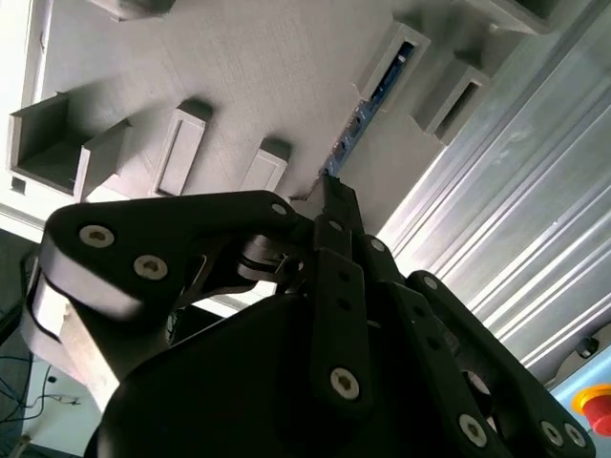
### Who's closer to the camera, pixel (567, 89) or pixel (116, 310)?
Pixel (116, 310)

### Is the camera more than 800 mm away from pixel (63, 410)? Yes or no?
Yes

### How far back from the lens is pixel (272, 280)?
115 mm

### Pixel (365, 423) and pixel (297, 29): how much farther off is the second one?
118 mm

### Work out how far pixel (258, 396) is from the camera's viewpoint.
65 mm

